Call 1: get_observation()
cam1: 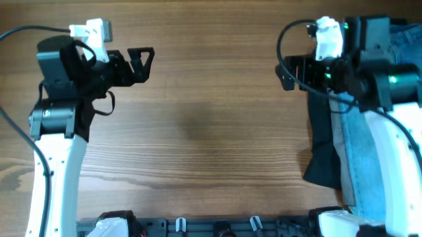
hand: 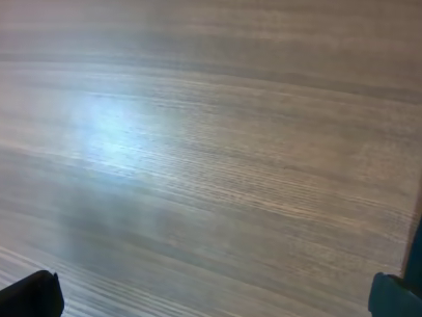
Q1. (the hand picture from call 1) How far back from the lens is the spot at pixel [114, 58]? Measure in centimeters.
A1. Maybe 47.8 centimetres.

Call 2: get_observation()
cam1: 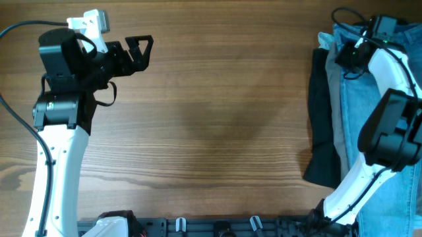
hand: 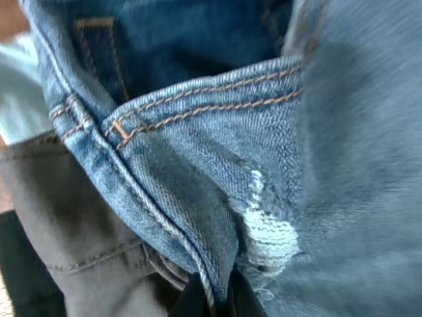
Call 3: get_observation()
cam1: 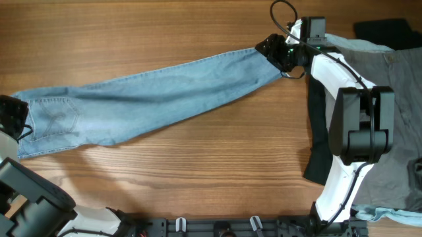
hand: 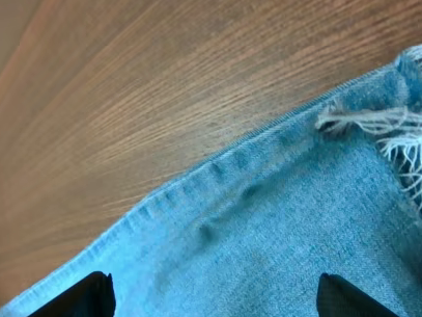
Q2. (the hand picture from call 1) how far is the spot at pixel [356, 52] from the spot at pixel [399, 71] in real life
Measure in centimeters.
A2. I'd say 5.2 centimetres.

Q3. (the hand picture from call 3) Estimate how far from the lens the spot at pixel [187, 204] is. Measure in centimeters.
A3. Close to 19.2 centimetres.

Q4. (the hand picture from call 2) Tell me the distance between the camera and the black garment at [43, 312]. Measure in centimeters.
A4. Depth: 13.1 centimetres.

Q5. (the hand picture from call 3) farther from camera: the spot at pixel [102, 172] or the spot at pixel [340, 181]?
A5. I think the spot at pixel [102, 172].

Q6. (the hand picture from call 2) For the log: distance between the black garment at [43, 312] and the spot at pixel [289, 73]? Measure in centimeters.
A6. Somewhere around 12.7 centimetres.

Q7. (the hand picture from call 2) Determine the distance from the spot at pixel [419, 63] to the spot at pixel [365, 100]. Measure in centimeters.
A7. approx 2.6 centimetres

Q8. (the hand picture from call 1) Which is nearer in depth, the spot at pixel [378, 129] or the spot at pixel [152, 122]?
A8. The spot at pixel [378, 129] is closer.

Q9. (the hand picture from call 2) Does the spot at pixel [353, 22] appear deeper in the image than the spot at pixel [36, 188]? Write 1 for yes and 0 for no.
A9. 1

